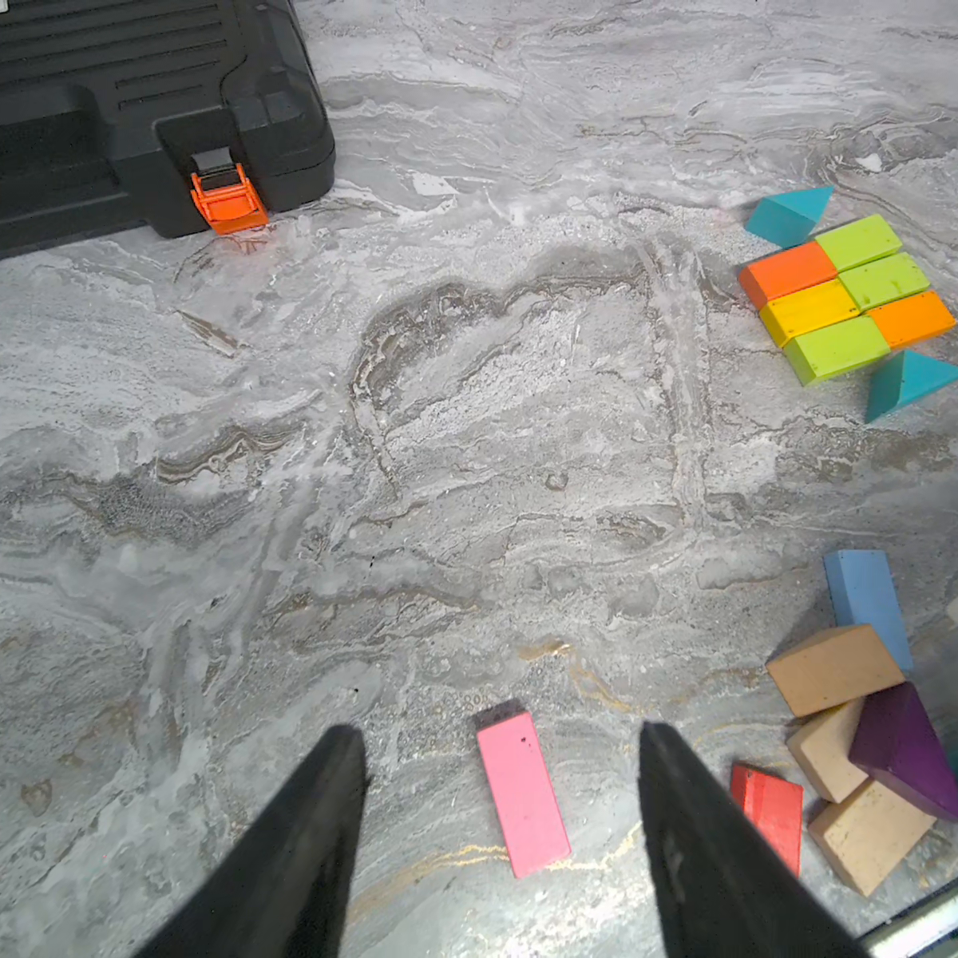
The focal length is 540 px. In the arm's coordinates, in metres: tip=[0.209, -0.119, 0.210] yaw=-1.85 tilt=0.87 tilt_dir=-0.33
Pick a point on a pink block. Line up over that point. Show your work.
Pink block: at (508, 743)
Spot straight below the gripper: (480, 716)
Offset right in the picture ~ 0.014 m
Offset up in the picture ~ -0.012 m
Picture right, in the arm's axes = (cos(yaw), sin(yaw)) = (cos(-1.85), sin(-1.85)) = (-0.276, -0.961)
Picture up, in the arm's axes = (-sin(yaw), cos(yaw)) = (0.961, -0.276)
Move = offset right * picture right + offset up * picture up = 0.014 * (-0.276, -0.961) + (-0.012) * (0.961, -0.276) = (-0.015, -0.010) m
New position = tip + move = (0.209, -0.119) + (-0.015, -0.010) = (0.194, -0.129) m
Length of the move = sqrt((-0.015)**2 + (-0.010)**2) = 0.018 m
Lined up to begin with (within 0.02 m)? 0.018 < 0.02, so yes
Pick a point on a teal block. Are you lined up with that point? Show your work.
Teal block: at (912, 374)
Spot straight below the gripper: (480, 716)
Offset right in the picture ~ 0.265 m
Offset up in the picture ~ 0.181 m
Picture right, in the arm's axes = (cos(yaw), sin(yaw)) = (cos(-1.85), sin(-1.85)) = (-0.276, -0.961)
Picture up, in the arm's axes = (-sin(yaw), cos(yaw)) = (0.961, -0.276)
Move = offset right * picture right + offset up * picture up = 0.265 * (-0.276, -0.961) + 0.181 * (0.961, -0.276) = (0.101, -0.305) m
New position = tip + move = (0.209, -0.119) + (0.101, -0.305) = (0.310, -0.424) m
Length of the move = sqrt(0.101**2 + (-0.305)**2) = 0.321 m
Lined up (within 0.02 m)? 0.321 >= 0.02, so no
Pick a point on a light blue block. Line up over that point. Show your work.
Light blue block: at (859, 573)
Spot straight below the gripper: (480, 716)
Offset right in the picture ~ 0.212 m
Offset up in the picture ~ 0.068 m
Picture right, in the arm's axes = (cos(yaw), sin(yaw)) = (cos(-1.85), sin(-1.85)) = (-0.276, -0.961)
Picture up, in the arm's axes = (-sin(yaw), cos(yaw)) = (0.961, -0.276)
Move = offset right * picture right + offset up * picture up = 0.212 * (-0.276, -0.961) + 0.068 * (0.961, -0.276) = (0.007, -0.223) m
New position = tip + move = (0.209, -0.119) + (0.007, -0.223) = (0.216, -0.342) m
Length of the move = sqrt(0.007**2 + (-0.223)**2) = 0.223 m
Lined up to begin with (within 0.02 m)? 0.223 >= 0.02, so no
